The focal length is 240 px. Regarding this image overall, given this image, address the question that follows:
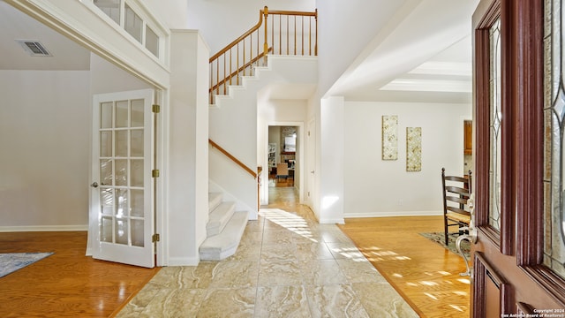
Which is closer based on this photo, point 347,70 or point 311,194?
point 347,70

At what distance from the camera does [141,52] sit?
6.73 feet

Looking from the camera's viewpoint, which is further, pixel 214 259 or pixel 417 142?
pixel 417 142

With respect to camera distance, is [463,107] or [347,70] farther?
[463,107]

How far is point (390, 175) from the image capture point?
482 cm

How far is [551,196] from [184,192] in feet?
8.81

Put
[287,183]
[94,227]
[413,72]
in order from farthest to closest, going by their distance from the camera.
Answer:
[287,183] > [413,72] > [94,227]

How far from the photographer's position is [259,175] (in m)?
5.22

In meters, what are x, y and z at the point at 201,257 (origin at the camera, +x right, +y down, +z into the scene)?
(-0.93, 1.14, 2.73)

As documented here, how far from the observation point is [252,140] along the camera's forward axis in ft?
15.0

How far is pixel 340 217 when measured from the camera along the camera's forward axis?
4270 millimetres

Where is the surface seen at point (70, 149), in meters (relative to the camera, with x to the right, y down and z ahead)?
(-3.38, -0.15, 3.76)

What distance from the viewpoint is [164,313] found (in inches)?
73.2

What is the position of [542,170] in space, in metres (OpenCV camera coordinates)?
(0.72, 0.03, 0.66)

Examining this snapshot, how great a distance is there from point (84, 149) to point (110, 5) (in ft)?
9.71

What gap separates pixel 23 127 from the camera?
3678mm

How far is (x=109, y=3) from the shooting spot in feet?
5.64

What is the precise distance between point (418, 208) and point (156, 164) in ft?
15.8

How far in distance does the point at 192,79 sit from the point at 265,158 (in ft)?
11.5

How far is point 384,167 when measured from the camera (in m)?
4.80

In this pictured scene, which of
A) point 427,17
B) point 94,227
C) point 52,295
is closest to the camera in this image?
point 427,17

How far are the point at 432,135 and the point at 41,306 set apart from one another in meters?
6.04

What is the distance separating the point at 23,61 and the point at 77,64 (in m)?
0.70
